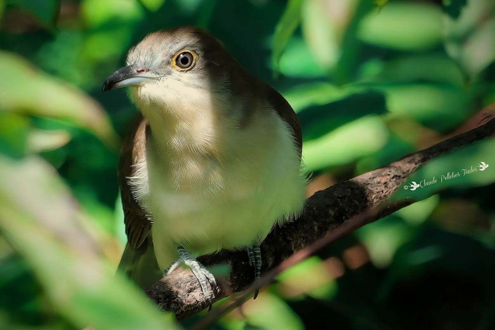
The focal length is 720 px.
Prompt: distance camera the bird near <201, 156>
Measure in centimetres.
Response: 29.4

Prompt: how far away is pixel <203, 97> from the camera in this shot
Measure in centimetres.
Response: 28.7

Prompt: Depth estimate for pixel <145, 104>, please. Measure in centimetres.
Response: 28.7

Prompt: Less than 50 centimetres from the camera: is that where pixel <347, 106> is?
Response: Yes.

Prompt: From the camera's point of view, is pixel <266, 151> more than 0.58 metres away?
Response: No.

